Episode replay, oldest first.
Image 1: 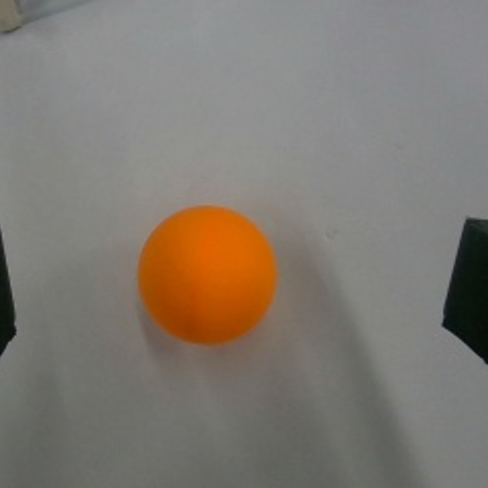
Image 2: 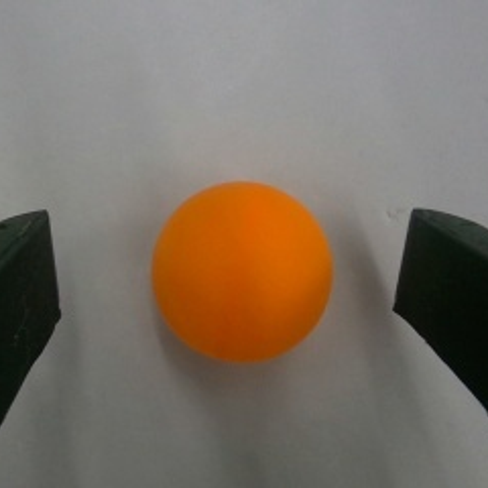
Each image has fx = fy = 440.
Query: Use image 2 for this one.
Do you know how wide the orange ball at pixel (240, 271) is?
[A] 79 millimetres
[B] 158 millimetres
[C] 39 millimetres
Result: C
